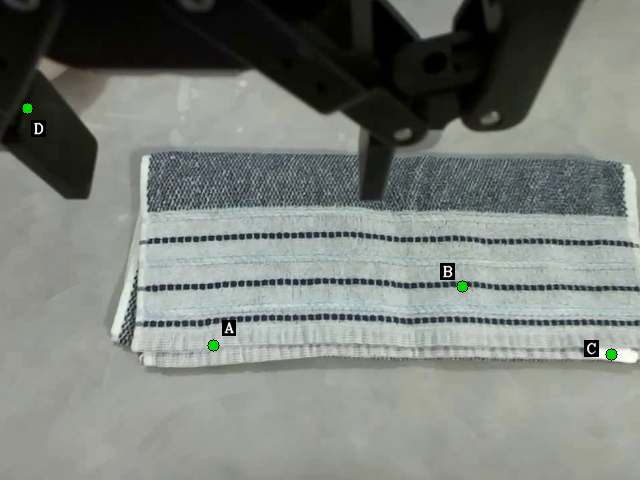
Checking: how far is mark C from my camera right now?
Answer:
37.8 cm.
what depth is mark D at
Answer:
12.6 cm.
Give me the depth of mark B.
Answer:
38.2 cm.
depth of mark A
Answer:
35.4 cm.
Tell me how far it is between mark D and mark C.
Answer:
41.0 cm.
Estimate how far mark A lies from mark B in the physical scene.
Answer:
19.4 cm.
